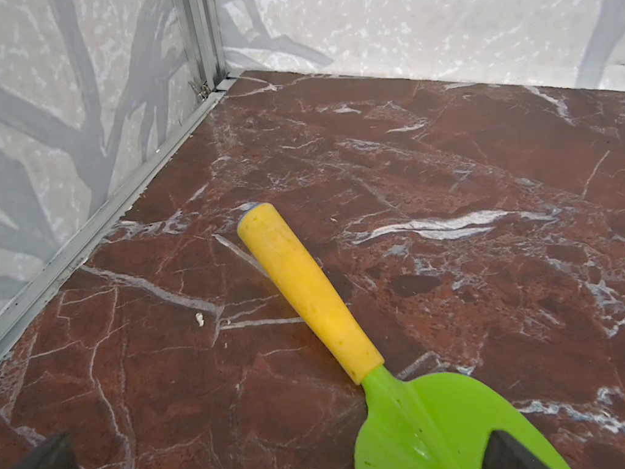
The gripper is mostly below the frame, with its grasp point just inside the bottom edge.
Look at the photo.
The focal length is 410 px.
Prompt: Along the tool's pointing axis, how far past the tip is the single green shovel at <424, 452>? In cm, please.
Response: About 4.9 centimetres

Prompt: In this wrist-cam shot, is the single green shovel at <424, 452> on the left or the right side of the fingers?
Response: Right

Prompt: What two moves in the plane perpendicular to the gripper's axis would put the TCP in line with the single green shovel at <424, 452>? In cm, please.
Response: Right 6.1 centimetres, down 6.7 centimetres

